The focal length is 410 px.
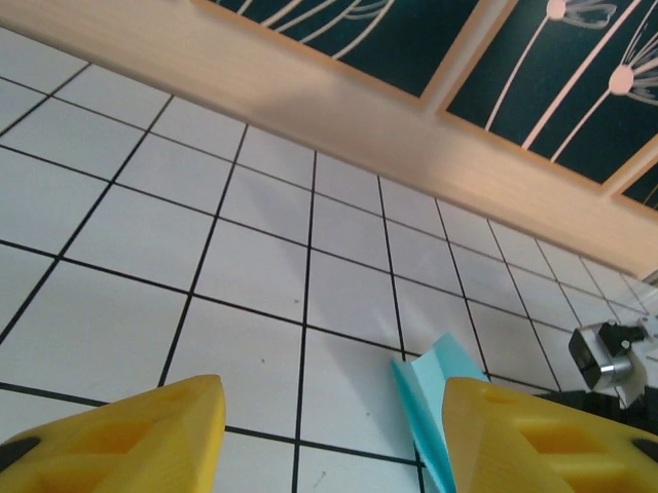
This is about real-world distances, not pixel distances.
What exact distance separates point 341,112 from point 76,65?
333mm

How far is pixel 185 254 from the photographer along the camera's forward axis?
0.355 meters

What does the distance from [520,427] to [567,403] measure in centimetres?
26.4

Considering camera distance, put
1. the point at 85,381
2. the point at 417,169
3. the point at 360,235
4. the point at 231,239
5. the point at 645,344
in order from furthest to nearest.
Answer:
the point at 417,169
the point at 360,235
the point at 231,239
the point at 645,344
the point at 85,381

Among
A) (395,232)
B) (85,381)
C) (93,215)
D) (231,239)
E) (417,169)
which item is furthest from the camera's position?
(417,169)

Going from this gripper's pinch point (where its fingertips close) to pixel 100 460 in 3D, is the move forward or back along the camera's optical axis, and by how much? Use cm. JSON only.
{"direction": "back", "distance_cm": 3.4}

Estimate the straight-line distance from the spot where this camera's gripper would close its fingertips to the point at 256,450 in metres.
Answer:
0.206

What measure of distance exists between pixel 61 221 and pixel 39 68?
239 millimetres

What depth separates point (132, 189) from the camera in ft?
1.251

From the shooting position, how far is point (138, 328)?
29.2cm

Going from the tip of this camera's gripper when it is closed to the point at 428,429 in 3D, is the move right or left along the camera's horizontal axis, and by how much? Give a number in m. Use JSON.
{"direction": "right", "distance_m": 0.077}

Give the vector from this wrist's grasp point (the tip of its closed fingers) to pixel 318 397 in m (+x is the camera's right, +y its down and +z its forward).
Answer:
(-0.008, 0.081, 0.219)

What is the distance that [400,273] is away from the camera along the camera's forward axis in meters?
0.463

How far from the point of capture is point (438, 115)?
578 millimetres

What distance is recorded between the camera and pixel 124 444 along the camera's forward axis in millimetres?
74

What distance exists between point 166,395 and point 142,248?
290mm

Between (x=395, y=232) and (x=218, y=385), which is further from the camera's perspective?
(x=395, y=232)

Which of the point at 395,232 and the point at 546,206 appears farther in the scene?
the point at 546,206

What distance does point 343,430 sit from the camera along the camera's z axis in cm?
30.3

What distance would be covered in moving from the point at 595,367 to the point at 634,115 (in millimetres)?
460

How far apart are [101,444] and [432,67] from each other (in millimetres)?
569

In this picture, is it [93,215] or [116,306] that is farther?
[93,215]

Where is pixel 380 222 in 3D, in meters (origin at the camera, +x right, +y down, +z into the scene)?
(0.068, -0.034, 0.518)

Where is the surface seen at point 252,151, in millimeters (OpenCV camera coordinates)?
(-93, -122, 507)

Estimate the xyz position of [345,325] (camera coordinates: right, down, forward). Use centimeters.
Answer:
(1.7, 7.0, 37.6)

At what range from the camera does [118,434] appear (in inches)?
2.85

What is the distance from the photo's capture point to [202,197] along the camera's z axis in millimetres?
412
